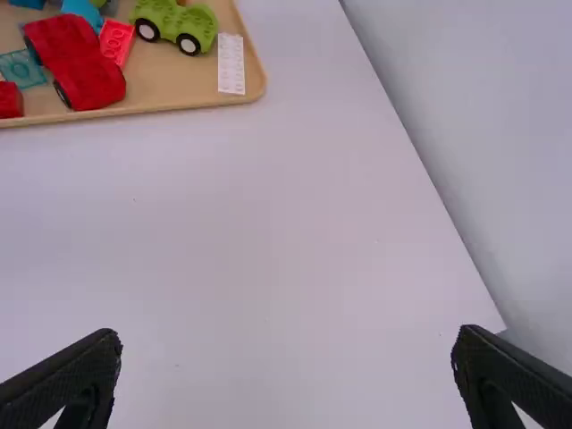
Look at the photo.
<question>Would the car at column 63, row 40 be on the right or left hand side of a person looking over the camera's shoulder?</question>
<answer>left</answer>
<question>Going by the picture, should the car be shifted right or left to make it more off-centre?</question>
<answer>left</answer>
